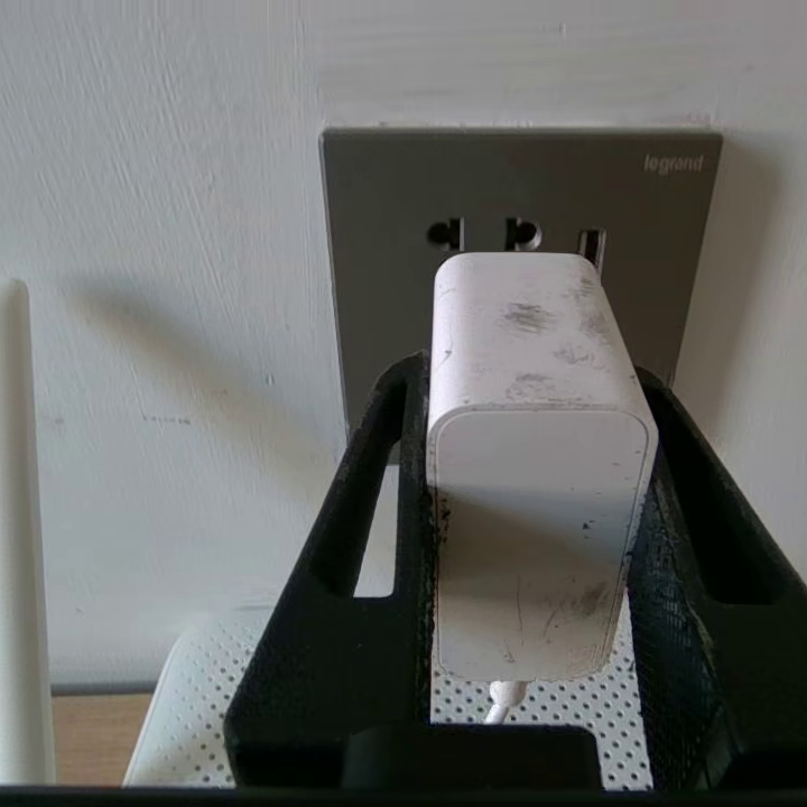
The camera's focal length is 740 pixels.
**Question:** Can I get the width of the adapter, in cm?
**Answer:** 2.9cm

**Question:** how long is the adapter
In cm, please.
**Answer:** 7.1cm

**Question:** Ranking the adapter and the wall socket by distance from the camera, which comes out farther?
**Answer:** the wall socket

